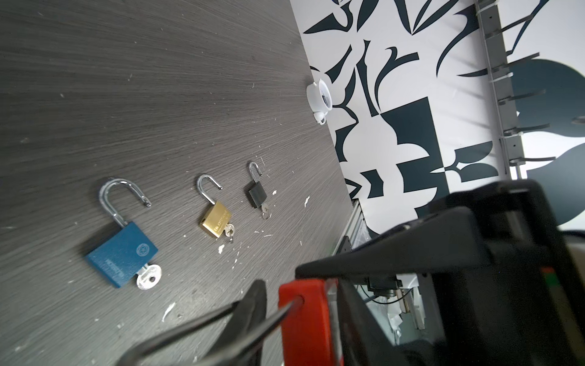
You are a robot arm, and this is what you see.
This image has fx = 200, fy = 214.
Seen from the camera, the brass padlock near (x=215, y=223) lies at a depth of 24.7 cm.
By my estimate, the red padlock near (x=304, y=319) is 8.3 cm from the camera.
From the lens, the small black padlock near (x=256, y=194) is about 31.7 cm away.
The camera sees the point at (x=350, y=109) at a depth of 69.9 cm.
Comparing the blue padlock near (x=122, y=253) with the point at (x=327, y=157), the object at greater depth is the point at (x=327, y=157).
